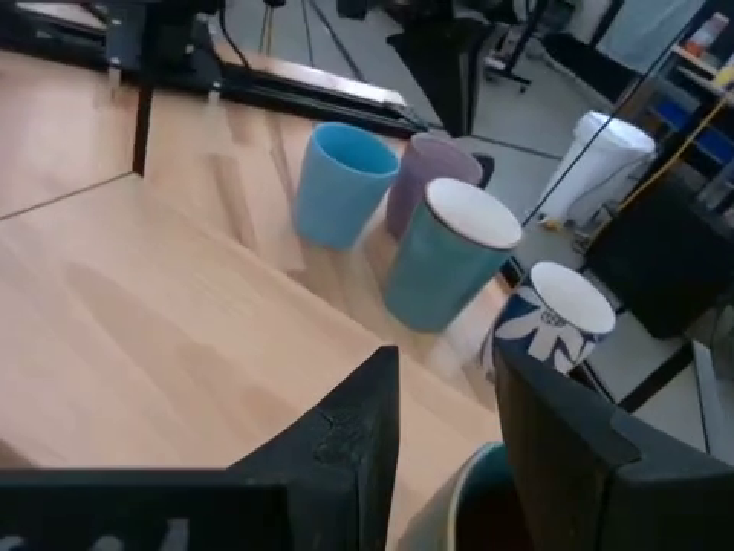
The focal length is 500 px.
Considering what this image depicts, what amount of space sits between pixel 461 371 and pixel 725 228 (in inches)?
89.42

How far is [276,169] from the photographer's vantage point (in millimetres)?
602

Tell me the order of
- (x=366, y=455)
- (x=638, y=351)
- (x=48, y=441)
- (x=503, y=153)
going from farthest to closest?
(x=503, y=153)
(x=638, y=351)
(x=48, y=441)
(x=366, y=455)

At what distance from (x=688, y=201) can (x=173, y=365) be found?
2.60m

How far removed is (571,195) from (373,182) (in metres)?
2.86

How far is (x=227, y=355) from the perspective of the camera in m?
0.32

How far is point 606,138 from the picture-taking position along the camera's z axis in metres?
2.77

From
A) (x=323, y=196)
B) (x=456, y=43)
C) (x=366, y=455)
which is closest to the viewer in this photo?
(x=366, y=455)

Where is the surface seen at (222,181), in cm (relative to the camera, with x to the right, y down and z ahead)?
(-15.2, -10.0, 54.1)

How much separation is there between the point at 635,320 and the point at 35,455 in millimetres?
2727

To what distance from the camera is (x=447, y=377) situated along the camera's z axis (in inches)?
18.12

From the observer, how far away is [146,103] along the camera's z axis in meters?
0.39

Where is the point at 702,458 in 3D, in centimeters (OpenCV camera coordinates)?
(4.1, 2.2, 5.7)

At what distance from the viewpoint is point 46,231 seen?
34.2cm

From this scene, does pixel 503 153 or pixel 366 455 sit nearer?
pixel 366 455

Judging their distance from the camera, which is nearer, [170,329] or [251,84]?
[170,329]

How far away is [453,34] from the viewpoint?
0.31m

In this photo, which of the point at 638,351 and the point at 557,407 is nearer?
the point at 557,407

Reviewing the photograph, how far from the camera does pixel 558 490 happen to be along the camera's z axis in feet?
0.23

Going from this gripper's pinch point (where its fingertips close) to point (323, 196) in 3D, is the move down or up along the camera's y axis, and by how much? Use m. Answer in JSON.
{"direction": "up", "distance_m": 0.096}

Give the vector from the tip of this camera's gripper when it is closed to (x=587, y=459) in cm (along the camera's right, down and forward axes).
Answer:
(0.9, 0.4, -4.6)

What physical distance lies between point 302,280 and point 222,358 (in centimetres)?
16.5

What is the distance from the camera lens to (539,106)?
4.83 meters

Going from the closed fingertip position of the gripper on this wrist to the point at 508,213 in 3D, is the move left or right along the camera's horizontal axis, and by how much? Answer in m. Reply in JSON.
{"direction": "right", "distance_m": 0.112}

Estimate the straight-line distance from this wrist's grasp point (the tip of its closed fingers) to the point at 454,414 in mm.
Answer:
269

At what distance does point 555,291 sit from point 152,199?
1.100ft

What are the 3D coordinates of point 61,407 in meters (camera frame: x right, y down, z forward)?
(-0.155, 0.068, 0.264)
